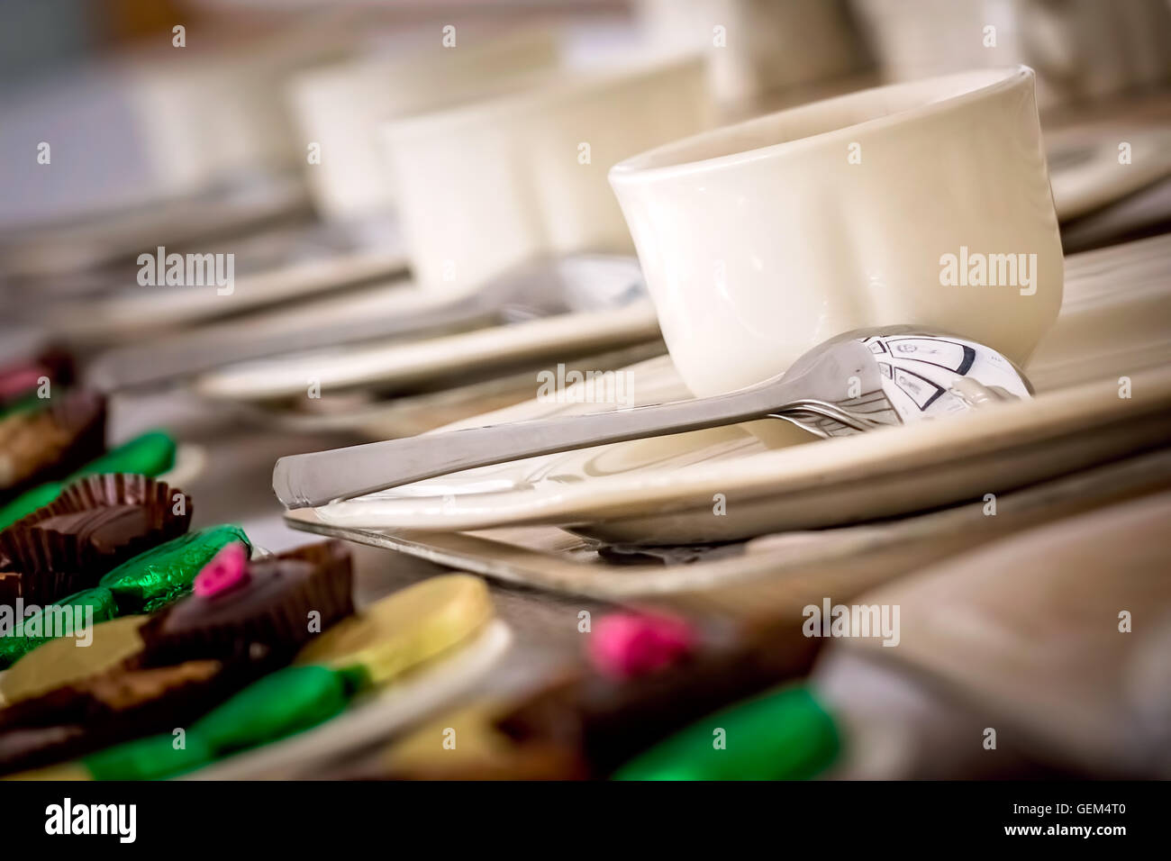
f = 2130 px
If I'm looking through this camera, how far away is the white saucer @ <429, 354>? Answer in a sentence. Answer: It's roughly 0.498 m from the lens.
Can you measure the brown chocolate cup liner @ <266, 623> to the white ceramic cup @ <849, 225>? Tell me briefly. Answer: Somewhere around 0.131 m.
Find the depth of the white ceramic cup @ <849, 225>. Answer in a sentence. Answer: It's 0.398 m away.
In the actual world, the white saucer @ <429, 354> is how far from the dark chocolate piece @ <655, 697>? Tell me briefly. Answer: 0.202 m or so.
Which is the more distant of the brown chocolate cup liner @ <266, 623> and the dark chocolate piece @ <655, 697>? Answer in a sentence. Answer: The brown chocolate cup liner is more distant.
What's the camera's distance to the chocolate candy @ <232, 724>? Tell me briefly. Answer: Around 0.337 m.
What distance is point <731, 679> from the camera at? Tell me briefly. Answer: Estimated at 0.312 m.
